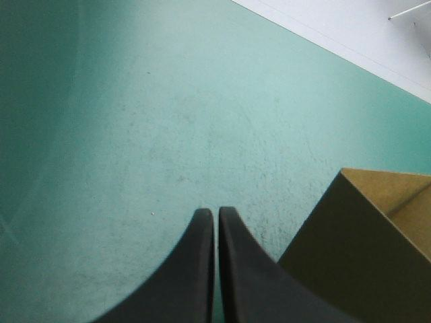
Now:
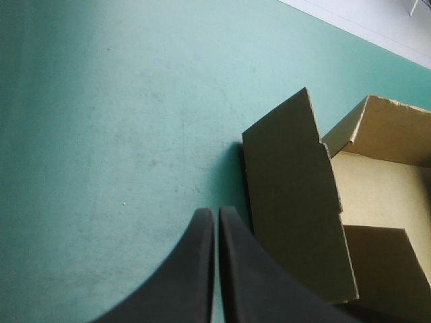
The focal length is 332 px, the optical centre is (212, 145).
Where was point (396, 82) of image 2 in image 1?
[414, 122]
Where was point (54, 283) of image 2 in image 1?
[88, 280]
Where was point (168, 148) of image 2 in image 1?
[195, 166]
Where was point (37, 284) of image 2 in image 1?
[72, 279]
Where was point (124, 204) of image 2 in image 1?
[152, 214]
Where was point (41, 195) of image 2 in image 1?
[82, 198]
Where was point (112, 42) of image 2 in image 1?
[152, 66]
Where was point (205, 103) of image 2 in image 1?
[231, 127]
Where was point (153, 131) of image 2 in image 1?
[183, 150]
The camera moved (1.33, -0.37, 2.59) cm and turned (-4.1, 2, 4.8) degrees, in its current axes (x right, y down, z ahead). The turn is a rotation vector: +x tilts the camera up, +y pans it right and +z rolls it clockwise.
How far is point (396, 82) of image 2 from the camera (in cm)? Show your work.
Same point in image 1: (414, 122)
Lens distortion: small
With the camera's turn undone = (414, 122) rotated by (4.1, -2, -4.8) degrees = (397, 82)
Parallax in x = 397 − 396 = 1 px, too small to triangulate
Estimated depth ≈ 64.7 cm
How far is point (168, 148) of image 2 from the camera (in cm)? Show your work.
Same point in image 1: (195, 166)
Lens distortion: small
With the camera's turn undone = (195, 166) rotated by (4.1, -2, -4.8) degrees = (184, 144)
Parallax in x = 184 − 168 = 16 px
Pixels from centre = 184 − 212 = -28 px
Depth = (focal length × move right − pixels from centre × move ahead) ÷ parallax = (332 × 1.33 − (-28) × 2.59) ÷ 16 = (441.56 − (-72.52)) ÷ 16 = 514.08 ÷ 16 = 32.1 cm
